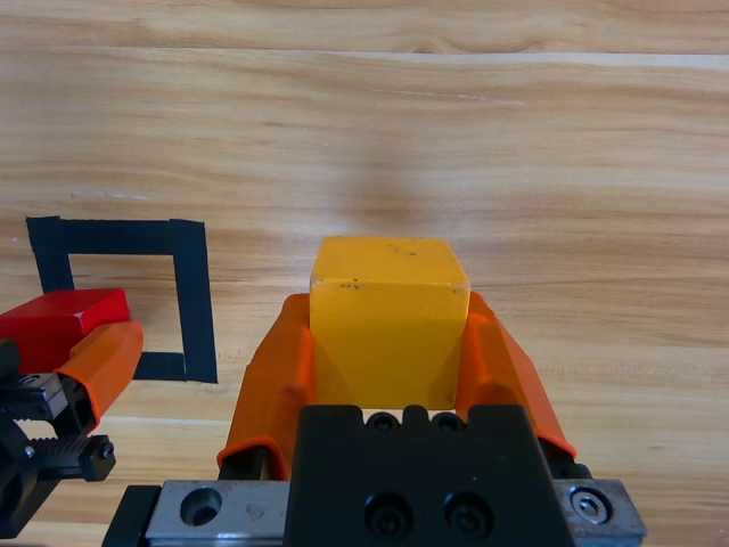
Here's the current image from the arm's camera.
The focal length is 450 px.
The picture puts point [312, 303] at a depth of 116 mm.
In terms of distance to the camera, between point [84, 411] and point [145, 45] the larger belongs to point [145, 45].
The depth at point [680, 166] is 232 mm.
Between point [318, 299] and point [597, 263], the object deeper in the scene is point [597, 263].
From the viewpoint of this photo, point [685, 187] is 235 mm away.
